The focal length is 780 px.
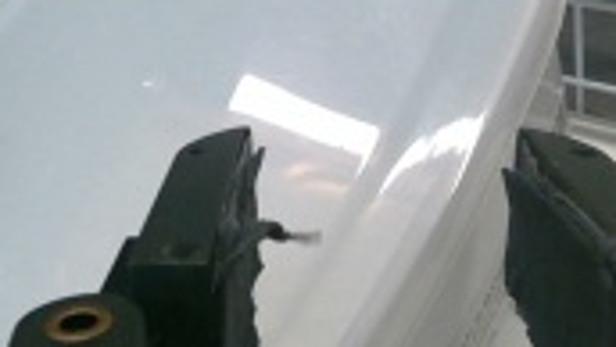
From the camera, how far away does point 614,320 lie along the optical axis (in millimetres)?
74

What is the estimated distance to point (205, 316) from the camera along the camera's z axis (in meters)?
0.073

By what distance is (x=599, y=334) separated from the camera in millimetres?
76

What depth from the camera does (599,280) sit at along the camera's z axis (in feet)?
0.249
